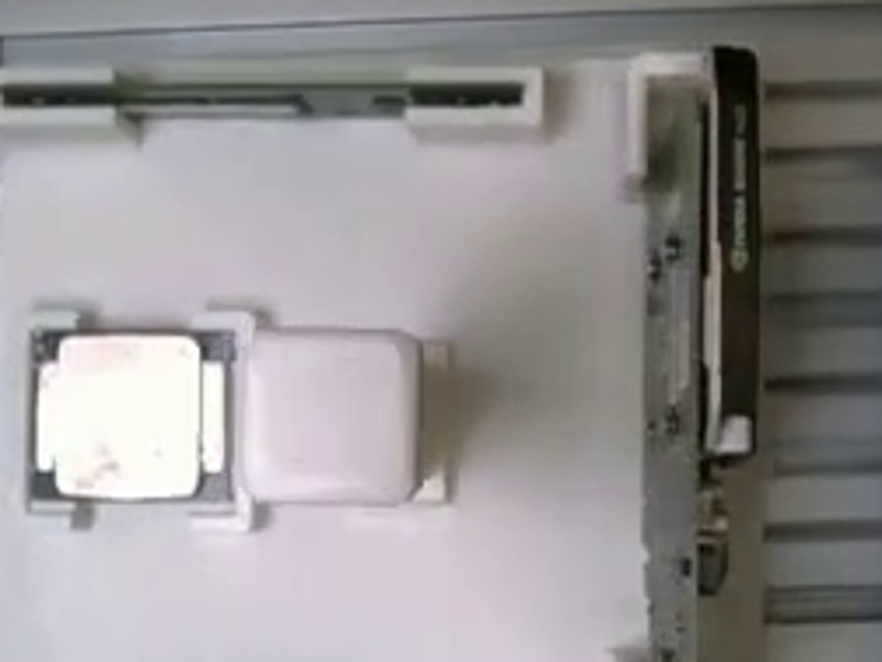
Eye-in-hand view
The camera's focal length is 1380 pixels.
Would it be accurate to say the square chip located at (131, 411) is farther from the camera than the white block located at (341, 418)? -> yes
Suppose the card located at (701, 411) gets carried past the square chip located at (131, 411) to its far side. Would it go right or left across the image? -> left
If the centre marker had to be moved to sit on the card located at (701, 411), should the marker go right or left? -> right
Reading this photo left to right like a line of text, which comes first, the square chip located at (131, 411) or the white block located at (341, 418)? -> the square chip
